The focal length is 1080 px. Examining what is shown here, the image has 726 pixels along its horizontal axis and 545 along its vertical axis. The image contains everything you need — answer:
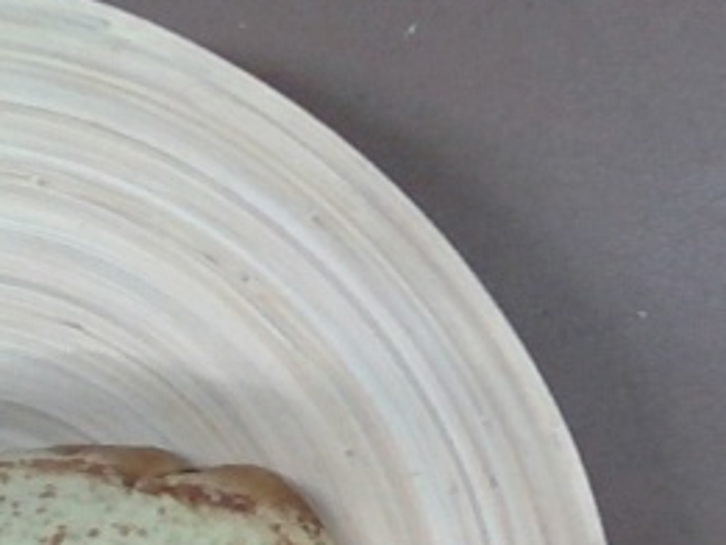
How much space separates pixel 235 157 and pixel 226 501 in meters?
0.07

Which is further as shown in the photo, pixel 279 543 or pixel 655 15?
pixel 655 15

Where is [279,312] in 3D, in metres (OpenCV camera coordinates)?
(-0.017, 0.009, 0.227)

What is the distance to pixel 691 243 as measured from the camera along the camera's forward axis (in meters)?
0.24

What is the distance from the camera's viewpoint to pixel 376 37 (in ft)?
0.84

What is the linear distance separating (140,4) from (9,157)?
0.05 meters

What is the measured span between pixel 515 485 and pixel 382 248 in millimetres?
55

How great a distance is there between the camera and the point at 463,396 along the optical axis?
21.6 cm

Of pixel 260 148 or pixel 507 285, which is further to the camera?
pixel 507 285

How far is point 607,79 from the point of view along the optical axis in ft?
0.82

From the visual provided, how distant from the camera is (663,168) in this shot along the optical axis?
247mm

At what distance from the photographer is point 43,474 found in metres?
0.23

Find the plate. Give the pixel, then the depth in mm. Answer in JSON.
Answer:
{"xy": [45, 251], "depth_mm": 236}

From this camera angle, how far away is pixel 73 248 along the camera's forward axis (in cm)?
23.5

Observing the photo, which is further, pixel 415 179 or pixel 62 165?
pixel 415 179

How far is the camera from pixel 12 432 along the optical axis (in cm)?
24.5

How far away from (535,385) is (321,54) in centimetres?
9.7

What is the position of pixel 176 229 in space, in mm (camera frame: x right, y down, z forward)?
(-38, -9, 229)
